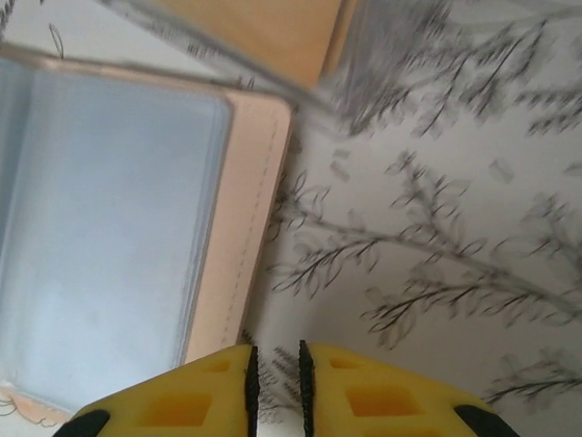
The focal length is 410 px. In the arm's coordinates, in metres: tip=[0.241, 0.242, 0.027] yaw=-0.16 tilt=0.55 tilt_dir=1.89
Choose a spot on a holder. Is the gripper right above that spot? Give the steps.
Holder: at (219, 10)
Spot straight below the gripper: (292, 345)
Error right in the picture ≈ -0.011 m
Error up in the picture ≈ 0.082 m
Picture right, in the arm's axes = (cos(yaw), sin(yaw)) = (cos(-0.16), sin(-0.16)) = (0.987, -0.159)
Picture up, in the arm's axes = (-sin(yaw), cos(yaw)) = (0.159, 0.987)
Move = error right · picture right + error up · picture up = -0.011 · (0.987, -0.159) + 0.082 · (0.159, 0.987) = (0.002, 0.083) m
Target = tip + move = (0.241, 0.242) + (0.002, 0.083) = (0.243, 0.325) m
Distance to move = √(0.002² + 0.083²) = 0.083 m
Lined up (within 0.02 m)? 0.083 ≥ 0.02, so no
